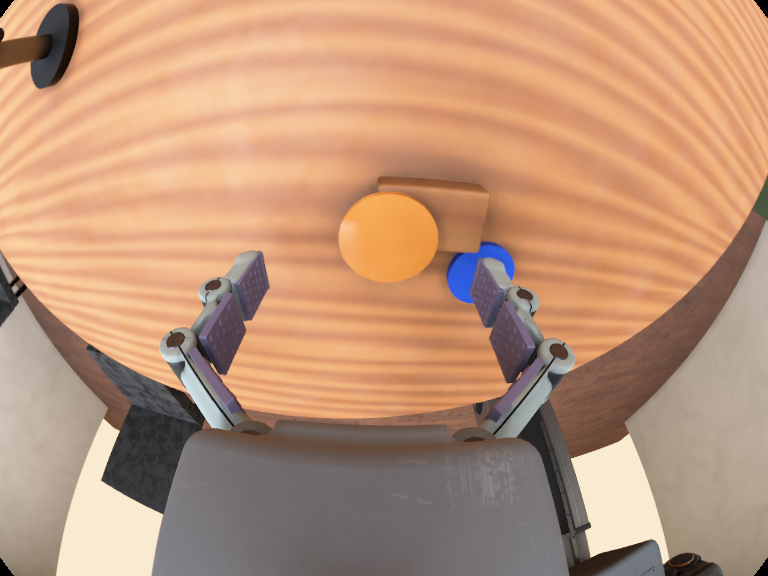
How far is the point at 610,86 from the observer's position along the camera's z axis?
0.094 m

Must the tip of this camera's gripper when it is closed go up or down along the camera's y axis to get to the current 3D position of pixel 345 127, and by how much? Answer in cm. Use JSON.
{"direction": "up", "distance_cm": 6.8}

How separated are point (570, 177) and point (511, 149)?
4.4cm

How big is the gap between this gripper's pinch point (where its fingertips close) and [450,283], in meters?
0.057

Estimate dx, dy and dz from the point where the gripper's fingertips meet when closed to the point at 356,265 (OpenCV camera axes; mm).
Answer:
(-7, -3, 2)

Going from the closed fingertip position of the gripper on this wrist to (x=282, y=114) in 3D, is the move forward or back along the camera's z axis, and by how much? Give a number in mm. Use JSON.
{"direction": "back", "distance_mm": 26}

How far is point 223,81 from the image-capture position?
9.8 cm

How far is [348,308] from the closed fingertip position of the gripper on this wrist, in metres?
0.056

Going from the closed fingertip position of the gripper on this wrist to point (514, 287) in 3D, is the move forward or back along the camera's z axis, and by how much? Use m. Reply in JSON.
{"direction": "back", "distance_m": 0.026}

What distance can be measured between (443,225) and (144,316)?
0.264 metres

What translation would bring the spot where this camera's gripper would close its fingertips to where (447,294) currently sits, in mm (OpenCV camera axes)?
(49, 13, 43)

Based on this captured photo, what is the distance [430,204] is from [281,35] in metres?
0.112

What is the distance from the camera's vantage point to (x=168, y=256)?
0.521 feet

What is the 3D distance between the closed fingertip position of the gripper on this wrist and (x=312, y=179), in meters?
0.056

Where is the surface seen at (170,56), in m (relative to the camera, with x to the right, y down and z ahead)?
(-0.114, -0.123, 0.083)

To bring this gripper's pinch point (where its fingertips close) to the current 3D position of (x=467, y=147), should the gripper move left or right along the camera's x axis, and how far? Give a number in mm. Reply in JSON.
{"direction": "right", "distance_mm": 49}

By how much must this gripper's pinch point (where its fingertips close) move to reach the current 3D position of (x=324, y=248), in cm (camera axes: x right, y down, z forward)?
(-2.7, -1.4, 2.1)

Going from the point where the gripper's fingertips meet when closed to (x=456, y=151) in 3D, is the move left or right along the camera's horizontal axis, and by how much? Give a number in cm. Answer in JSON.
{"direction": "right", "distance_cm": 4.3}

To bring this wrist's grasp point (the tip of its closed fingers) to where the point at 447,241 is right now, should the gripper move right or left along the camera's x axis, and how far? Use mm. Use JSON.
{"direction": "right", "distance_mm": 39}

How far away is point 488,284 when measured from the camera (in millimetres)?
122
